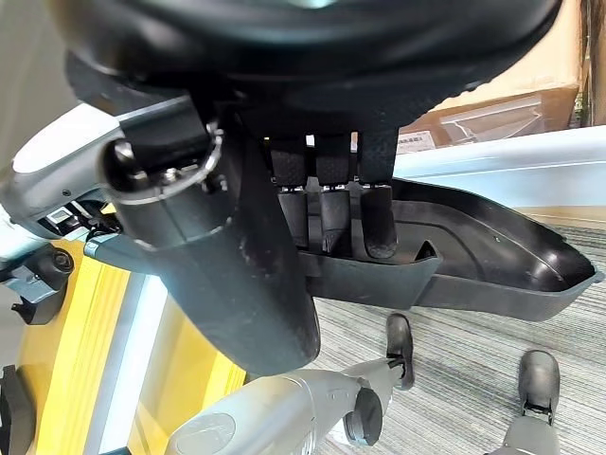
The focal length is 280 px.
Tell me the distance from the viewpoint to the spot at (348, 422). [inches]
17.6
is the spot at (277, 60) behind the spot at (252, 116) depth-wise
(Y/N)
N
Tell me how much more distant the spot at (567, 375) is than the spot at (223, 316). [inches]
17.8
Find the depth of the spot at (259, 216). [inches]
2.5
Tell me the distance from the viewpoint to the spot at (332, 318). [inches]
33.9
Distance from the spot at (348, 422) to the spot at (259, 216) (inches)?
19.3
